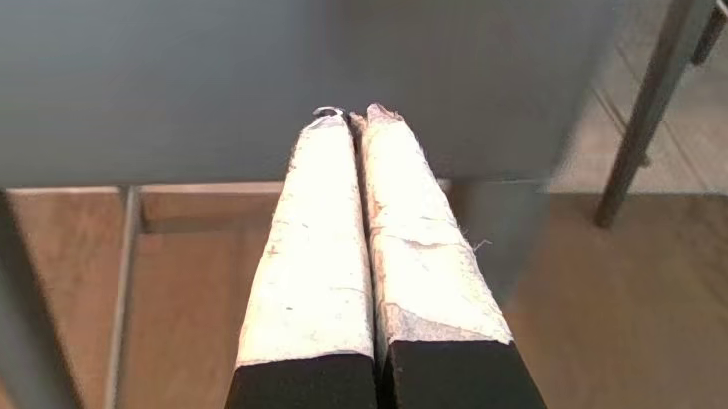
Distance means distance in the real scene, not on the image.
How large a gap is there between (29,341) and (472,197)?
332 millimetres

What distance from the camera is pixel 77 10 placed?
250mm

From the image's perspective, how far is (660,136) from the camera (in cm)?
124.0

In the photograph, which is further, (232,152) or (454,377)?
(232,152)

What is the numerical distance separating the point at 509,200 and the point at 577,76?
0.09 m

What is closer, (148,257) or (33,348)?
(33,348)

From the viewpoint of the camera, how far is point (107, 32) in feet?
0.85

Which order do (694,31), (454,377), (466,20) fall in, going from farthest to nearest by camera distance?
(694,31), (466,20), (454,377)

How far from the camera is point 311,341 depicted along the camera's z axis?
0.08 m

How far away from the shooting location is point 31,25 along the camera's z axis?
0.831ft

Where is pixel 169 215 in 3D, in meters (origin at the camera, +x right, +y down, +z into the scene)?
(-0.313, 0.017, 1.017)

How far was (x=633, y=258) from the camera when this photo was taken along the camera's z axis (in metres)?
1.04

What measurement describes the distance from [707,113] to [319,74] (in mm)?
1211

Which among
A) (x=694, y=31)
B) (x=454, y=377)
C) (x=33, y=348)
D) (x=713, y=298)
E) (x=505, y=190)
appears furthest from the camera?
(x=713, y=298)

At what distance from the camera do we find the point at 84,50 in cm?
26.6

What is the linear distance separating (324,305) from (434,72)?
0.22 m

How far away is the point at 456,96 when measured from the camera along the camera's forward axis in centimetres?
30.8

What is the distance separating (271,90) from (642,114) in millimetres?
767

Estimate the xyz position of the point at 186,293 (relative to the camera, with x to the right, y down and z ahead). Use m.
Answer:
(-0.259, 0.128, 0.926)

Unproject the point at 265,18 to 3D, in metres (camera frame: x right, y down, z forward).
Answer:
(-0.041, -0.078, 0.264)

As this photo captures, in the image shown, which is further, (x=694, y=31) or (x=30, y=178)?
(x=694, y=31)

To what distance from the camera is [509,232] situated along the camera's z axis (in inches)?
15.67

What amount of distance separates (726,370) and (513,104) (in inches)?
30.65
